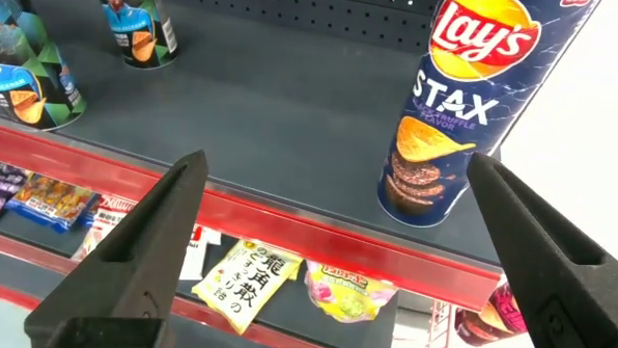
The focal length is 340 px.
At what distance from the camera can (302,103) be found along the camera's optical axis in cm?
38.0

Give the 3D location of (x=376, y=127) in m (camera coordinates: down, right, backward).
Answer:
(-0.049, 0.072, -0.360)

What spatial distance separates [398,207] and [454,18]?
14.8cm

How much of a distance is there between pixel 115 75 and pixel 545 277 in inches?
17.57

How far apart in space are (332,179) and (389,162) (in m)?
0.067

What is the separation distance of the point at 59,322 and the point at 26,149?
1.160 ft

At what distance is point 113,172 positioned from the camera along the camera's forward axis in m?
0.315

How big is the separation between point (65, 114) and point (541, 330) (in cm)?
39.4

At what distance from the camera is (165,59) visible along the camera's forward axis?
1.336ft

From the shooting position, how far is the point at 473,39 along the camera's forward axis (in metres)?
0.159

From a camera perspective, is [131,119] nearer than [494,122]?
No

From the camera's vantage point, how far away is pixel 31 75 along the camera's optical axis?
0.288 m

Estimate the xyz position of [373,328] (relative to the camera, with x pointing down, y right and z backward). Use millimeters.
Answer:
(287, 120, -630)

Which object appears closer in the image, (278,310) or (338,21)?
(338,21)

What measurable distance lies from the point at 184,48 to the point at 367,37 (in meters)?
0.246

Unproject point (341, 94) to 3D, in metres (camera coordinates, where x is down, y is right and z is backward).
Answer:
(-0.092, 0.038, -0.395)

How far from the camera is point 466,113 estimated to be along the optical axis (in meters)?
0.185

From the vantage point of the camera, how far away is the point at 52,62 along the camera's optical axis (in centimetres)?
29.7

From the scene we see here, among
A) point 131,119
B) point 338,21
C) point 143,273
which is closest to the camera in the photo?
point 143,273

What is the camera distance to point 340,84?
0.407 m

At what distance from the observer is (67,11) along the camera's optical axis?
1.603ft

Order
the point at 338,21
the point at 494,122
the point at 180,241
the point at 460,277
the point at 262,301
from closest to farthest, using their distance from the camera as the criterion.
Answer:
the point at 180,241 → the point at 494,122 → the point at 460,277 → the point at 338,21 → the point at 262,301

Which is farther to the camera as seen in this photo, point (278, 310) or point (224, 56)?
point (278, 310)
